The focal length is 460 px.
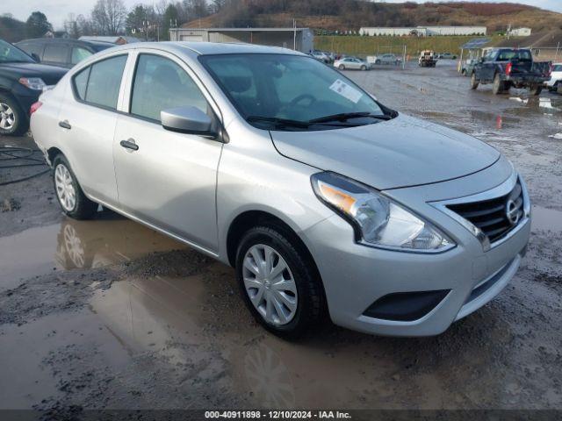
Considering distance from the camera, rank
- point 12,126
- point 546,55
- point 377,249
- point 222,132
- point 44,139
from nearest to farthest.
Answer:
1. point 377,249
2. point 222,132
3. point 44,139
4. point 12,126
5. point 546,55

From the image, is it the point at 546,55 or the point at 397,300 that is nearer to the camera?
the point at 397,300

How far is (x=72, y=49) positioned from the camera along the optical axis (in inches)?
398

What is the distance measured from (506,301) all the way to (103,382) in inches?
105

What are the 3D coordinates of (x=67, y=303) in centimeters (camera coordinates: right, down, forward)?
(-149, 65, 325)

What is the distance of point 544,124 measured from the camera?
11281 mm

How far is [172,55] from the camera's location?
3.40 meters

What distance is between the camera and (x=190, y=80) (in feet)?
10.6

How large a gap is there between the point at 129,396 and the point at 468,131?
9.44 meters

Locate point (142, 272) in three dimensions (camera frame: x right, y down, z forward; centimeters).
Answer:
(-110, 49, 370)

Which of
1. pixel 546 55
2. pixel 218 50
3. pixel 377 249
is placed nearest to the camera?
pixel 377 249

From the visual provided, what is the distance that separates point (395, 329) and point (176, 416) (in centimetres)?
117

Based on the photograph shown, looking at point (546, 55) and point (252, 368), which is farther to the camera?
point (546, 55)

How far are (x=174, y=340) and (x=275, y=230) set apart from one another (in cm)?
94

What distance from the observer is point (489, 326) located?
296 cm

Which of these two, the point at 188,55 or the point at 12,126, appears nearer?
the point at 188,55

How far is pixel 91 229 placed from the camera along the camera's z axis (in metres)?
4.54

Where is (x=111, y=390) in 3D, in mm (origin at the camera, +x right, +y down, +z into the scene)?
(-883, 938, 2416)

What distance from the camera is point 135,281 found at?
3.55m

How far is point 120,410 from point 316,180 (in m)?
1.52

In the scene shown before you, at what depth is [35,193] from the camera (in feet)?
18.5

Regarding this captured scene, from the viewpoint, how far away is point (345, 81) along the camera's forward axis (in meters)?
3.99

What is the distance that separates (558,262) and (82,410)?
3.70 meters
